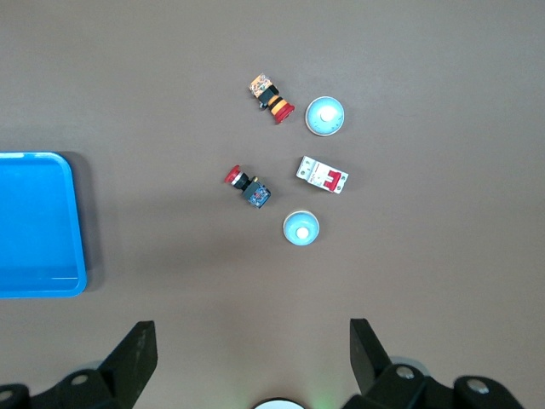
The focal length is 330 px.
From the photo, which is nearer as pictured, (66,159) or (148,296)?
(66,159)

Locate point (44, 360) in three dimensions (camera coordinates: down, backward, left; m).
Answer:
(0.314, -0.662, 0.466)

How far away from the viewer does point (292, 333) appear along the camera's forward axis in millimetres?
644

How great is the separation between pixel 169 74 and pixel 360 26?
322 millimetres

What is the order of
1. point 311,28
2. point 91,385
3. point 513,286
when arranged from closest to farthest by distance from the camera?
point 91,385 → point 311,28 → point 513,286

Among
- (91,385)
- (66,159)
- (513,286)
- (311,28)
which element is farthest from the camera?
(513,286)

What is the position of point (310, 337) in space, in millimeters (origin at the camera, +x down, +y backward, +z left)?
(259, -645, -70)

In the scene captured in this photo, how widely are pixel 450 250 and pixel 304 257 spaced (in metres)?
0.27

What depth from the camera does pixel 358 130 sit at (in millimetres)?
564

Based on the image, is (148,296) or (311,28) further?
(148,296)

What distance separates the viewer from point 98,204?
59.3 cm

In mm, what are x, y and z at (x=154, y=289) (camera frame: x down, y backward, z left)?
(159, -626, 229)

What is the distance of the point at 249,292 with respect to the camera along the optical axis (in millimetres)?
626

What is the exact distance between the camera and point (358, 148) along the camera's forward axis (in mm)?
570

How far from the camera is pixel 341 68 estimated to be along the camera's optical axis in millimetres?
543

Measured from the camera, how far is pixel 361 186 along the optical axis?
1.913ft

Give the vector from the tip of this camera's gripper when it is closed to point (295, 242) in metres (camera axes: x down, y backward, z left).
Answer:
(0.003, -0.408, -0.048)

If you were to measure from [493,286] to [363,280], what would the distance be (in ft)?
0.82

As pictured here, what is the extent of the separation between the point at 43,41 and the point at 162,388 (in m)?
0.68

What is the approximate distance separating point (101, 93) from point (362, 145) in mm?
452

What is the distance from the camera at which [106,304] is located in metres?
0.63

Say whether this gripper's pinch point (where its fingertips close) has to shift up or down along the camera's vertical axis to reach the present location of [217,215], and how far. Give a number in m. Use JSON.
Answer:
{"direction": "up", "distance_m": 0.043}

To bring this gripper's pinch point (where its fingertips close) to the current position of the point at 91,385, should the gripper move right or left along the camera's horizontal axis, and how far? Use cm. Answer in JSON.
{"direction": "left", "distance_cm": 4.6}

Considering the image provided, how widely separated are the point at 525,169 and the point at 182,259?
2.085 feet

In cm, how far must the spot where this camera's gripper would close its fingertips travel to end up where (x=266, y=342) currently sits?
52.9

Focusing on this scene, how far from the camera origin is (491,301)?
2.054 feet
